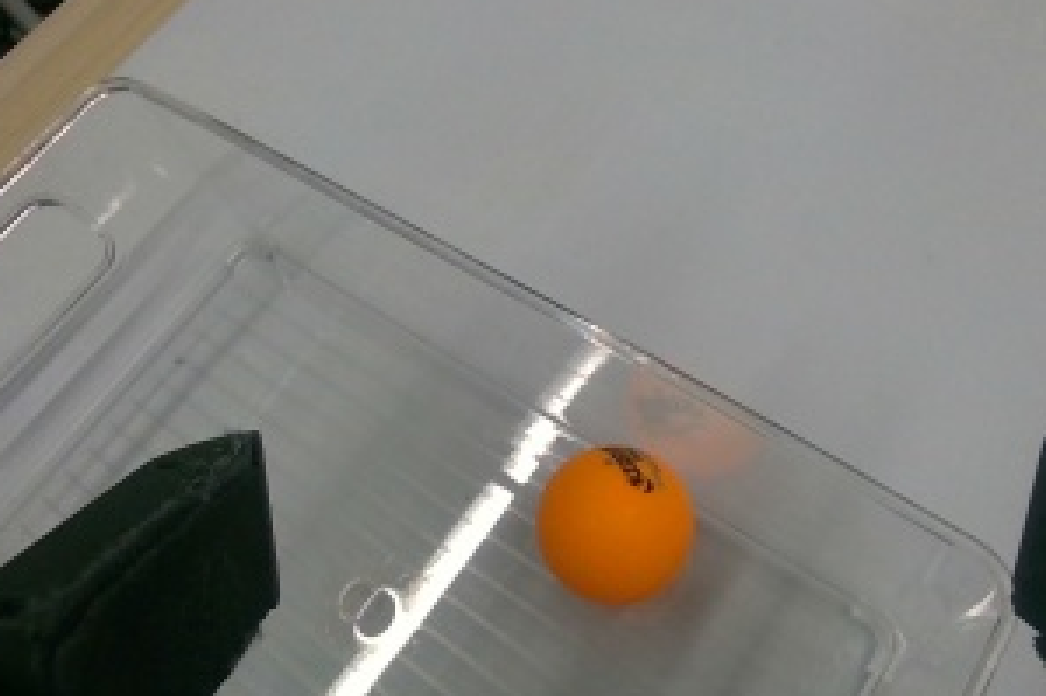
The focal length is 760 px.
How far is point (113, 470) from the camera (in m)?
0.254
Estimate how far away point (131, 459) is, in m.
0.254
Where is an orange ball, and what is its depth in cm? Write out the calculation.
Pixel: (617, 515)
Edges: (536, 526), (694, 526)
Size in pixels = 694 - 536 = 158 px
Physical size ≈ 3.9 cm
Depth = focal length · physical size / size in pixels = 760 · 3.9 / 158 = 18.8 cm
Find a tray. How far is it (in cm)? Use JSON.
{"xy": [173, 295], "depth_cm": 27.8}
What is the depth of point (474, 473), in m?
0.234
